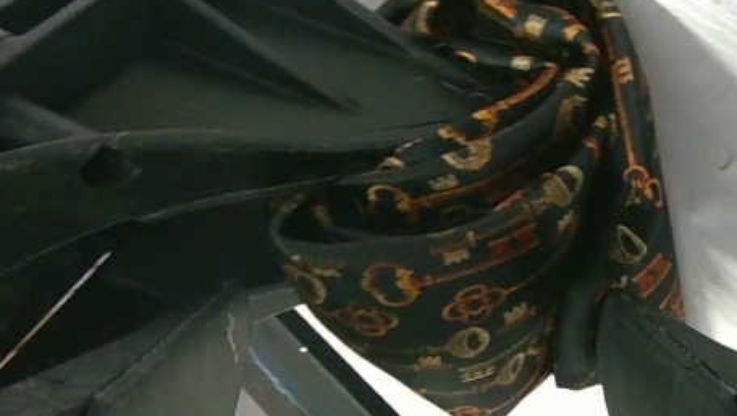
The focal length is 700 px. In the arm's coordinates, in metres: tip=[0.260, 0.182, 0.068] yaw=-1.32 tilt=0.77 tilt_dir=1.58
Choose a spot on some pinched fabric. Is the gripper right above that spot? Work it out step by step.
Pinched fabric: pixel (461, 253)
Going straight down, the gripper lands at: (420, 298)
Gap right in the image: about 0.013 m
Gap up in the image: about 0.024 m
Image right, in the arm's axes = (cos(yaw), sin(yaw)) = (cos(-1.32), sin(-1.32)) = (0.248, -0.969)
Image up, in the arm's axes = (-sin(yaw), cos(yaw)) = (0.969, 0.248)
Move = gap right * image right + gap up * image up = 0.013 * (0.248, -0.969) + 0.024 * (0.969, 0.248) = (0.026, -0.007) m
Target = tip + move = (0.260, 0.182) + (0.026, -0.007) = (0.286, 0.175) m
Length of the move = sqrt(0.026^2 + (-0.007)^2) = 0.027 m
Lined up (within 0.02 m)? 0.027 >= 0.02, so no
